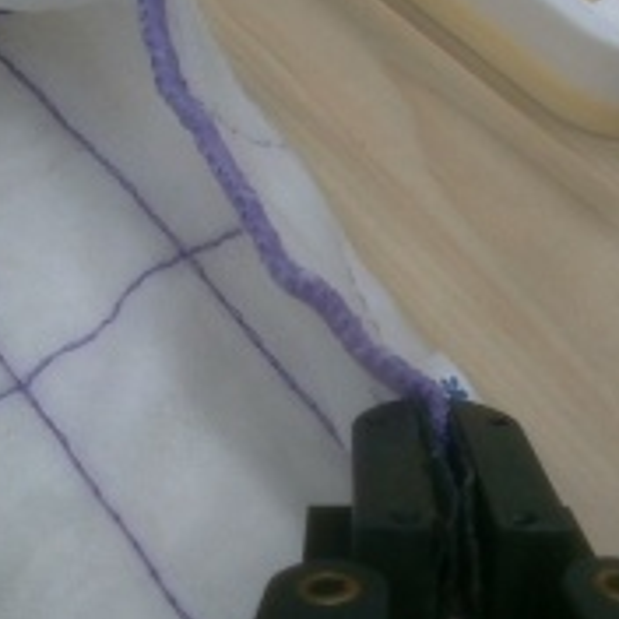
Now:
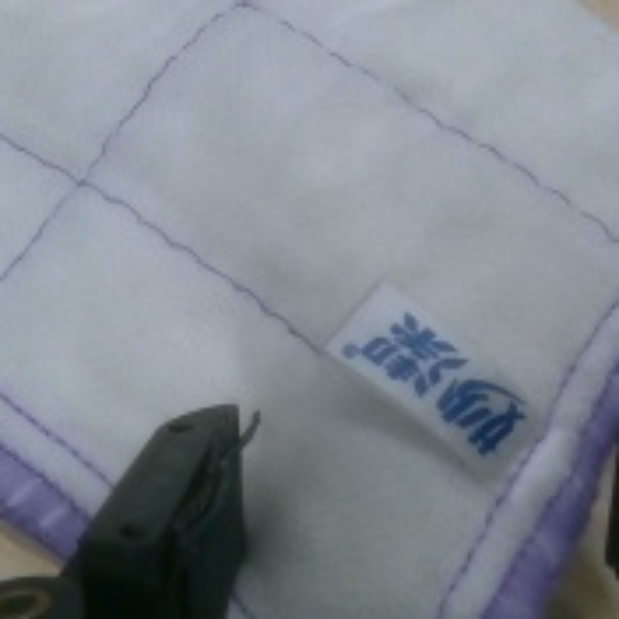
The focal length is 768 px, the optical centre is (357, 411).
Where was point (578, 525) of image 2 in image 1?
moved
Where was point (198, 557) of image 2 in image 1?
on the gripper
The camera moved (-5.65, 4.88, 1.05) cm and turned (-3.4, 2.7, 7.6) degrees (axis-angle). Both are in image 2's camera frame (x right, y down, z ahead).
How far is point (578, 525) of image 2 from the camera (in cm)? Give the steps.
In image 1: it moved, so can't triangulate
Estimated depth ≈ 9.7 cm
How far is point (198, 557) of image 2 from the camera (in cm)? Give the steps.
In image 1: it moves with the camera, so can't triangulate
Estimated depth ≈ 7.4 cm
